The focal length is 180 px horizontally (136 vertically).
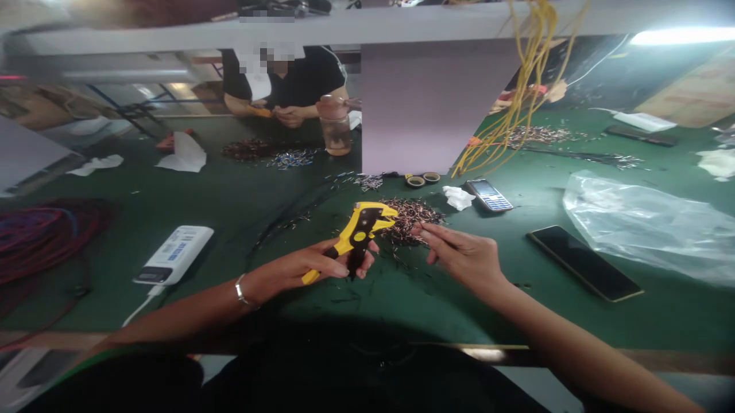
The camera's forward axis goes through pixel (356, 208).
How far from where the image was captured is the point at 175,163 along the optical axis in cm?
56.5

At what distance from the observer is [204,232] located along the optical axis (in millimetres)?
397

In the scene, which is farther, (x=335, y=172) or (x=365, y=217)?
(x=335, y=172)

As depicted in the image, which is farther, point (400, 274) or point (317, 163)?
point (317, 163)

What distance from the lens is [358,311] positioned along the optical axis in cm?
30.0

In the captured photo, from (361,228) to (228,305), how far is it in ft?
0.736

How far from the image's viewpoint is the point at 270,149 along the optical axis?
24.43 inches

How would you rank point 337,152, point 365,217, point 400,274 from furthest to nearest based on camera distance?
1. point 337,152
2. point 400,274
3. point 365,217

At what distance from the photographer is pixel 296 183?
504mm

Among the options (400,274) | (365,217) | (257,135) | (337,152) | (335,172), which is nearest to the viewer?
(365,217)

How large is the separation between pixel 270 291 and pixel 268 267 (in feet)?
0.151

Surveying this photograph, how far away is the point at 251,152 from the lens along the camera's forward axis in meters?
0.595

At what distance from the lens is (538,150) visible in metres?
0.572

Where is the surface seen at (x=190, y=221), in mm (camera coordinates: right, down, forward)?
(-410, 42, 449)

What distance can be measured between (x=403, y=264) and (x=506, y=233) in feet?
0.798

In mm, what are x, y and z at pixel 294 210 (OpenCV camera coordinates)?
(-152, 6, 444)

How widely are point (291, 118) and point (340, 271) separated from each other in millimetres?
682

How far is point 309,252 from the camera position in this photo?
23.9 centimetres

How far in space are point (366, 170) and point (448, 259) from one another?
1.210ft

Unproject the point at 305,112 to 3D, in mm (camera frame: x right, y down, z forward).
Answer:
(-186, -462, 658)

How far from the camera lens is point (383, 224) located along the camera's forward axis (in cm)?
25.6

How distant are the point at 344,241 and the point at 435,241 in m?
0.121

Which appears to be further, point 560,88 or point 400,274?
point 560,88
